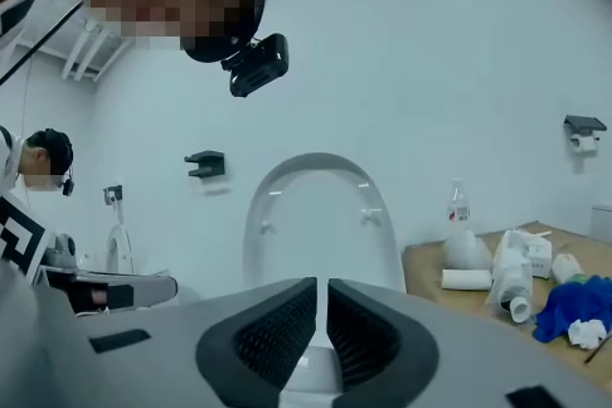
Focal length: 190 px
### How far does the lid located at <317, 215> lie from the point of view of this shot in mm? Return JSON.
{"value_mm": 457}

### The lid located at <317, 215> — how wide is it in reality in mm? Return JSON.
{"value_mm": 346}

